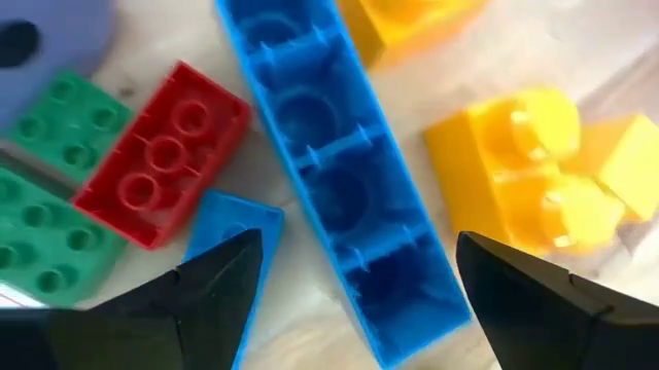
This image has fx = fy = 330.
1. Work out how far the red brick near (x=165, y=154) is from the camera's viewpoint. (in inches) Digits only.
4.9
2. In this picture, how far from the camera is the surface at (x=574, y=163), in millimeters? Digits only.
161
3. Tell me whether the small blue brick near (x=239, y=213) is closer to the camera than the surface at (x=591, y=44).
Yep.
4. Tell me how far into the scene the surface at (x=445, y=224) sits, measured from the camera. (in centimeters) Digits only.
16.2
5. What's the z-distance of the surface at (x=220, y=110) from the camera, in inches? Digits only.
5.0
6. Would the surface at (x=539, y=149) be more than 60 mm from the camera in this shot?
Yep.
